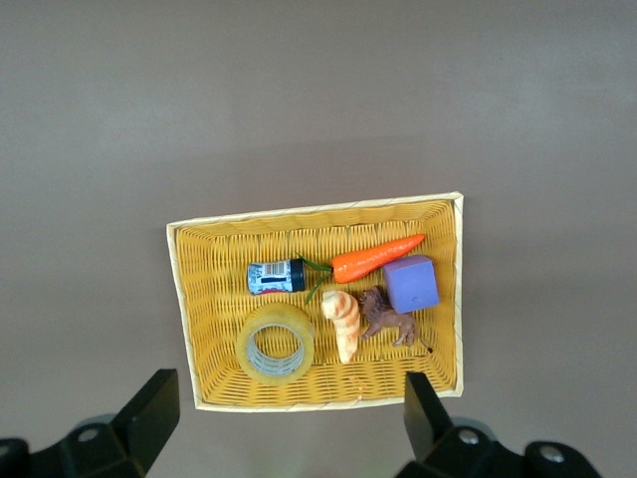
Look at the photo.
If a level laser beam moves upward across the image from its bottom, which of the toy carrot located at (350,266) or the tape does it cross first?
The tape.
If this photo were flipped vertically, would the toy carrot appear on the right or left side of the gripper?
Right.
